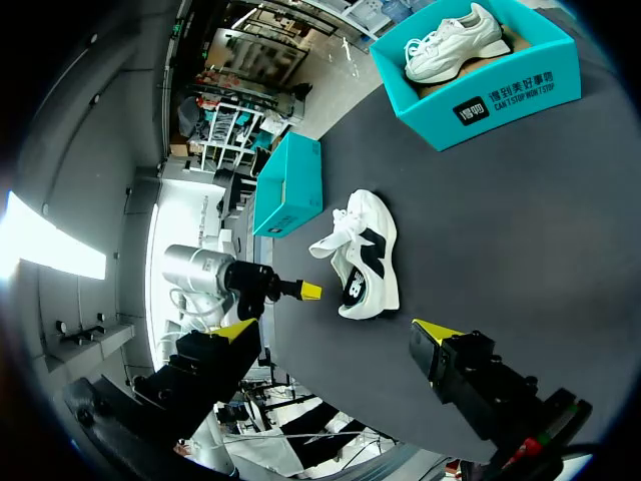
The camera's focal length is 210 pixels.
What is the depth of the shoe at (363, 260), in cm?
44.6
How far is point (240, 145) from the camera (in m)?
3.592
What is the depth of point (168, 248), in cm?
38.6
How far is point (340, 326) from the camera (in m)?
0.567
